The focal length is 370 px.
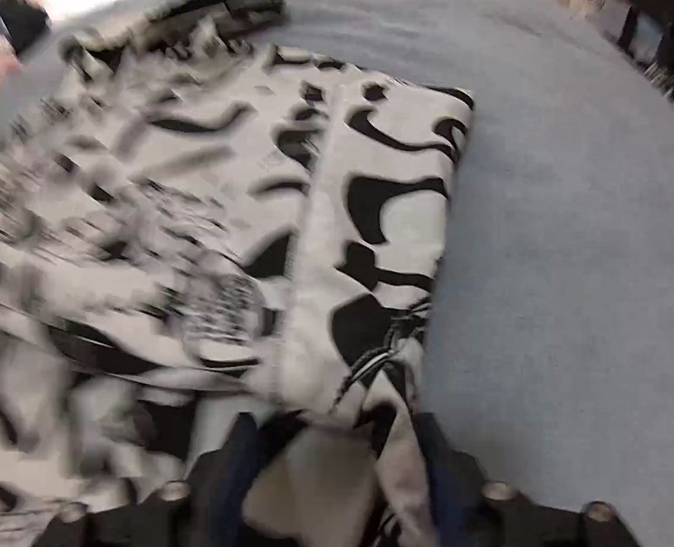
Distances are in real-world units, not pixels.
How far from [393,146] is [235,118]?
12.0 centimetres

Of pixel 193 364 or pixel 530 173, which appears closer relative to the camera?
pixel 193 364

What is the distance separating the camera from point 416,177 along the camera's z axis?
0.593 feet

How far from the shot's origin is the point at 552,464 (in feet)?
0.355

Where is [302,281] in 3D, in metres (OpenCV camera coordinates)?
(-0.015, 0.003, 0.154)

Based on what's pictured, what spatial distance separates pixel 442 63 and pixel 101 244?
0.985ft

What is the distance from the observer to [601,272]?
15.6cm

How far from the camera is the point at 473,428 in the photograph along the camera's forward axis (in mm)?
121

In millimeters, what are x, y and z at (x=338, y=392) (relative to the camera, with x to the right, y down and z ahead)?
(1, 42, 124)

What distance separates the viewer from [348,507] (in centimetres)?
10.0

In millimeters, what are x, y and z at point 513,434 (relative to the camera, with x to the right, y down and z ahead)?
(68, 59, 118)

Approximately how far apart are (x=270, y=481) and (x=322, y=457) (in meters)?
0.020

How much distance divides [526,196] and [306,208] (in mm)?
122

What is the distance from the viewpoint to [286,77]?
273 mm

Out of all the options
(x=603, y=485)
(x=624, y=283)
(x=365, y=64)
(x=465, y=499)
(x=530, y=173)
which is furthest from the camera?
(x=365, y=64)

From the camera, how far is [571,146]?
0.212 m

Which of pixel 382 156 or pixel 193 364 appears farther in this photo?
pixel 382 156

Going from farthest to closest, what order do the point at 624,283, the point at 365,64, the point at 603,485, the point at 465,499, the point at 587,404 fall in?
the point at 365,64, the point at 624,283, the point at 587,404, the point at 603,485, the point at 465,499

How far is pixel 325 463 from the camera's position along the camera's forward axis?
109 mm

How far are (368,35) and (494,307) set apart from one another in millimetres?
318

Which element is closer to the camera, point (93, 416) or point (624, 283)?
point (93, 416)

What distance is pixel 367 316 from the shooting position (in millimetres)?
142

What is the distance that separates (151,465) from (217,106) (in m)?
0.249
